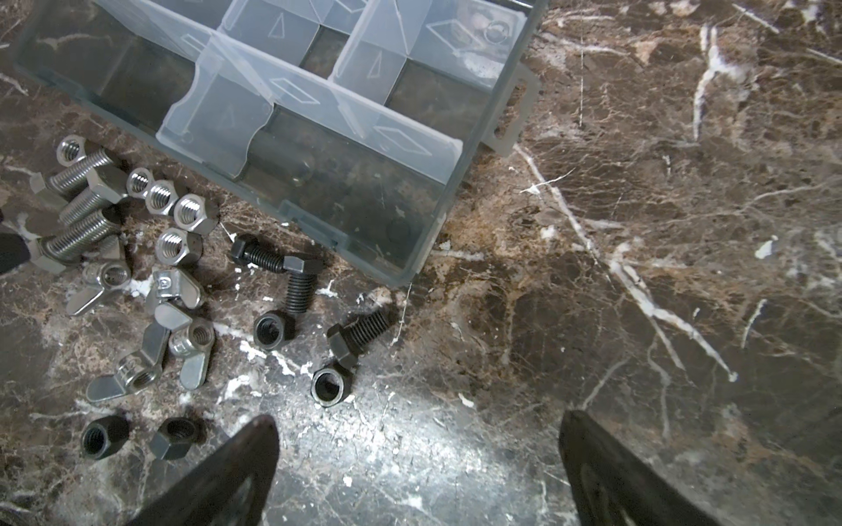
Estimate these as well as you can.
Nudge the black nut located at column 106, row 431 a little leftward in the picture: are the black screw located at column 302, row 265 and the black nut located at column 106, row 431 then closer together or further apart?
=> Further apart.
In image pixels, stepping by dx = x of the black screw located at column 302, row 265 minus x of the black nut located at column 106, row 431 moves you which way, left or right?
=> Right.
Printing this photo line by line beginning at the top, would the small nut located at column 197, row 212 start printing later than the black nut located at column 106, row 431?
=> No.
